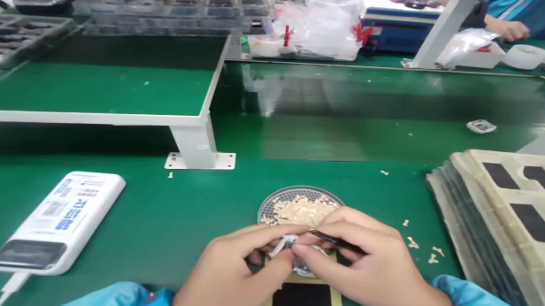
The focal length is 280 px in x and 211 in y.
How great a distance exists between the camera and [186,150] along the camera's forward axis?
1.190 ft

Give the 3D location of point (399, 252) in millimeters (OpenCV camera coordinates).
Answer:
(105, 109, 230)

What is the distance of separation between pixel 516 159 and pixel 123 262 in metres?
0.491

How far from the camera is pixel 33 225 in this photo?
327 millimetres

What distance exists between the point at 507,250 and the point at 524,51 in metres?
0.815

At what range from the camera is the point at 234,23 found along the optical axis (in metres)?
0.432

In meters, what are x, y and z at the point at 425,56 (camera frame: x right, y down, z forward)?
(0.386, -0.326, 0.658)

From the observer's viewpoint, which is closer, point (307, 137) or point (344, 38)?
point (307, 137)

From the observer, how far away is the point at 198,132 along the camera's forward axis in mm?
331

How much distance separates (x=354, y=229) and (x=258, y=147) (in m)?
0.265

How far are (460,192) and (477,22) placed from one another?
0.707 m

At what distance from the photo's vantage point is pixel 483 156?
330mm

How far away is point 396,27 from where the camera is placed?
717 millimetres

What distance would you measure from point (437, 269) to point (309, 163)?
9.26 inches

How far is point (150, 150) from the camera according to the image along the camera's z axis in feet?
1.443

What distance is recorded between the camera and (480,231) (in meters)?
0.302

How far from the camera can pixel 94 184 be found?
36.1cm

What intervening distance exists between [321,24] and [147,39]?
15.27 inches

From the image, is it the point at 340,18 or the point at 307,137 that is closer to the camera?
the point at 307,137

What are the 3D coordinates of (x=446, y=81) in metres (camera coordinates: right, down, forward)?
(0.497, -0.273, 0.746)
